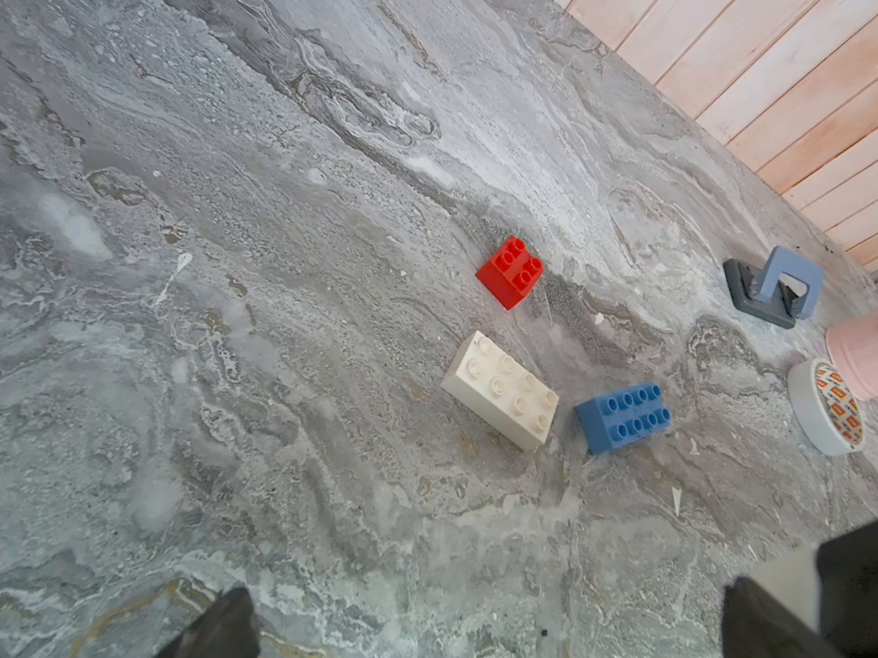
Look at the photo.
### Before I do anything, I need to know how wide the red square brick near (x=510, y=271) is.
37 mm.

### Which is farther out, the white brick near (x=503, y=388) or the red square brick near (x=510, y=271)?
The red square brick.

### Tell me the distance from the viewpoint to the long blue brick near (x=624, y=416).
306 mm.

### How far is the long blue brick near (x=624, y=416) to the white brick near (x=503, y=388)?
95 mm.

